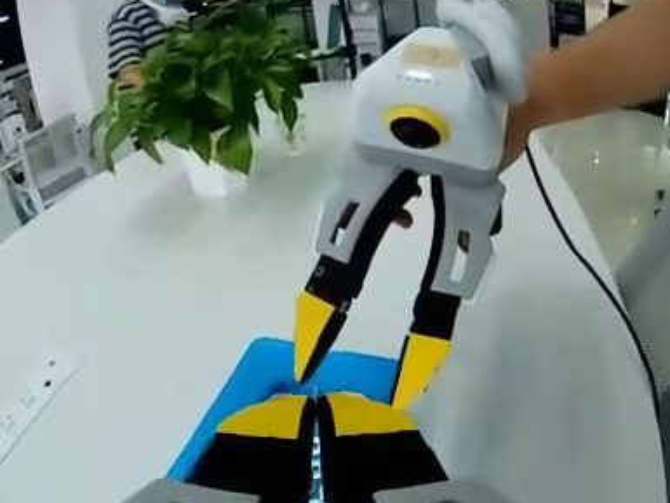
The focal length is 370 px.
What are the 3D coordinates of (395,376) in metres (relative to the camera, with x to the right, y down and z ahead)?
(0.032, 0.064, 0.179)

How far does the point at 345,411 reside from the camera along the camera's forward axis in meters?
0.100

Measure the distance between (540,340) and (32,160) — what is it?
2.619m

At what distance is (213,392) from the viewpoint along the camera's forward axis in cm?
30.2

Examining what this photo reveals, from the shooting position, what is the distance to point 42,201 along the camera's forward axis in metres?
1.772

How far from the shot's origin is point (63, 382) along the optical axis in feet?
1.005

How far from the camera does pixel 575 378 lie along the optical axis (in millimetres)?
258

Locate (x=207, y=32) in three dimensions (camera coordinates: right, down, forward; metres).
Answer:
(-0.210, -0.367, 0.512)

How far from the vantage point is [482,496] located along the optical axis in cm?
5.3

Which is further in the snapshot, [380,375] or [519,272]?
[519,272]

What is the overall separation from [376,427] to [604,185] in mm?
2912

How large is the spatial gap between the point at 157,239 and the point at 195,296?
0.625ft

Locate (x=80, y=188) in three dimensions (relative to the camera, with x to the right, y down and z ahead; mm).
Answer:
(-721, -170, 856)

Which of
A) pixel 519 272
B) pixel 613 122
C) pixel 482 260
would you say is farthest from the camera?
pixel 613 122

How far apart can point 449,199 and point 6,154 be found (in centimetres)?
320.3

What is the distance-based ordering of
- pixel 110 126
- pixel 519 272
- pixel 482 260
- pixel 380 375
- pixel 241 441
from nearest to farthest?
pixel 241 441
pixel 482 260
pixel 380 375
pixel 519 272
pixel 110 126

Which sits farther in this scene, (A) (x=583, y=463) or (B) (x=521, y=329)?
(B) (x=521, y=329)

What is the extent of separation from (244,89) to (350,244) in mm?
423

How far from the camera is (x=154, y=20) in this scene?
42.55 inches

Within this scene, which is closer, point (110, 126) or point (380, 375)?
point (380, 375)

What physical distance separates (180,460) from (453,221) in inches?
8.63

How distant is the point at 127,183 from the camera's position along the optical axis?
80.9 cm

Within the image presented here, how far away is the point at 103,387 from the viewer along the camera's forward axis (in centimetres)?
30.4
